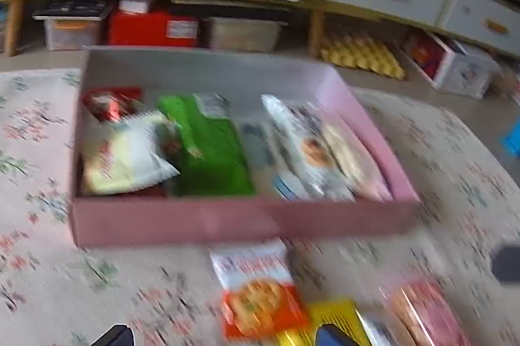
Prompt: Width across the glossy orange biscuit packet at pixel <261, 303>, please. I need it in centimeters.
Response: roughly 4.5 cm

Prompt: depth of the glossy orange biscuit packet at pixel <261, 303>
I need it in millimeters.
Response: roughly 252 mm

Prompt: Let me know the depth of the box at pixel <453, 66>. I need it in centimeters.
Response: roughly 119.9 cm

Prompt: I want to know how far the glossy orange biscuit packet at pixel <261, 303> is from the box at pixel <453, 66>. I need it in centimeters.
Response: roughly 133.8 cm

